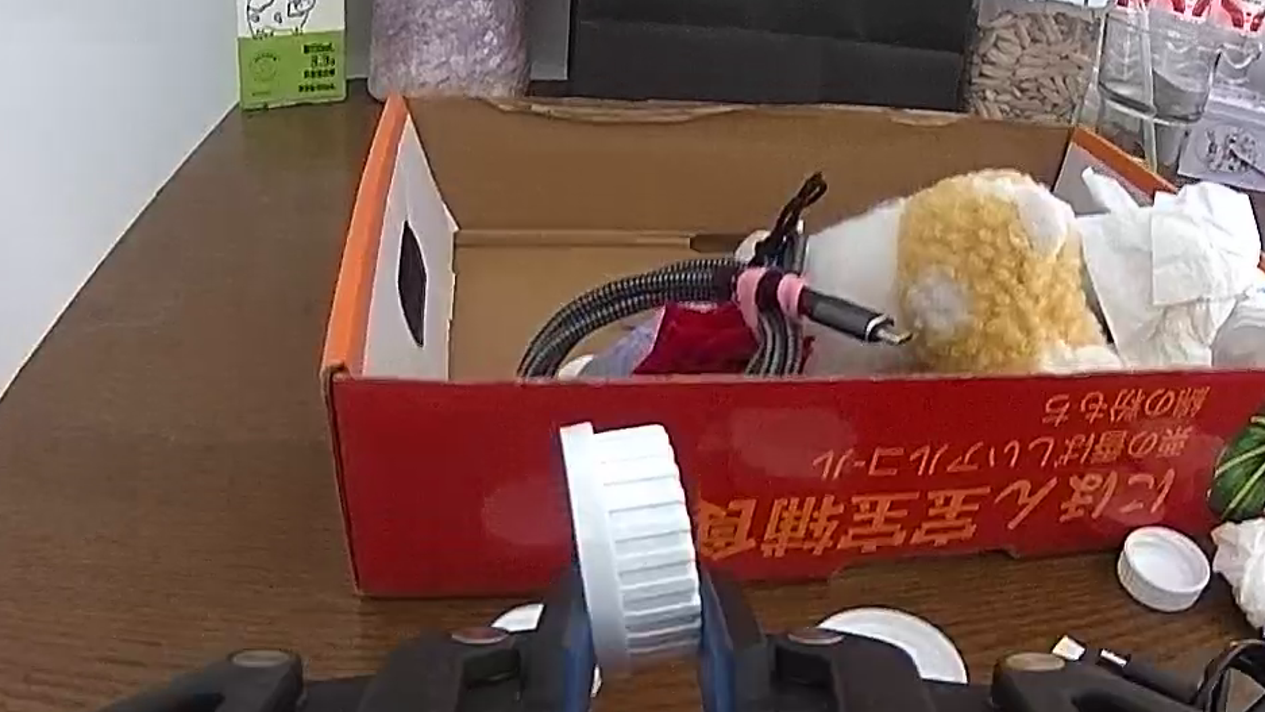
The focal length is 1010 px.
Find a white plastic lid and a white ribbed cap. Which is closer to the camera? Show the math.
White plastic lid: pixel (1164, 569), depth ≈ 27.7 cm
White ribbed cap: pixel (639, 581), depth ≈ 13.7 cm
Comparison: 13.7 < 27.7
Closer: white ribbed cap
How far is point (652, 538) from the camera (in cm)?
13.8
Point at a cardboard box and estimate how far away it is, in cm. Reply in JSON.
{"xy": [489, 215], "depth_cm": 44.9}
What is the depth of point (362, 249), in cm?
27.9
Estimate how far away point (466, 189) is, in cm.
44.0
